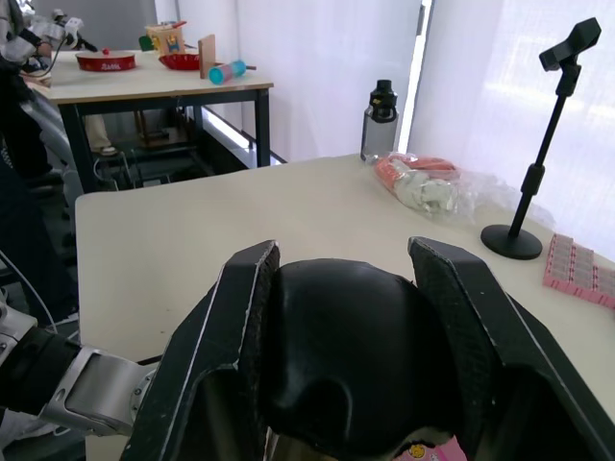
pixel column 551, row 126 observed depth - 59.8 cm
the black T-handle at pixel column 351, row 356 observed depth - 6.7 cm
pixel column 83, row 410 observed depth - 28.6 cm
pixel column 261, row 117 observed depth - 171.4 cm
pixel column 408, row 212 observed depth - 78.1 cm
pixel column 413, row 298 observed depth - 8.1 cm
